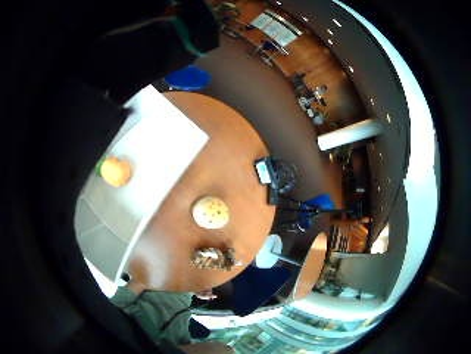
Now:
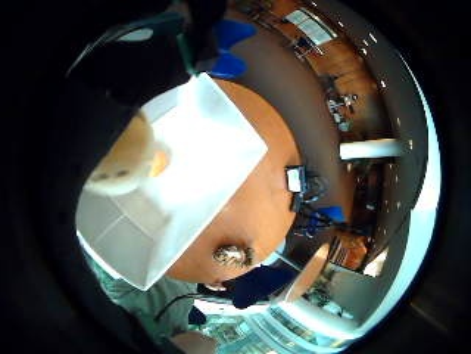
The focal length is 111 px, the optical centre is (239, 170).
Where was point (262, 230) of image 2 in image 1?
[241, 229]
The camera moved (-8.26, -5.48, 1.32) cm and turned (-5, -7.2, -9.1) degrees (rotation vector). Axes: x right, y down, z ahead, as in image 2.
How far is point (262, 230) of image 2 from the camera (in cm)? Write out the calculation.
Same point in image 1: (241, 229)
Lens distortion: too large to triangulate
Depth by eye ≈ 48.9 cm
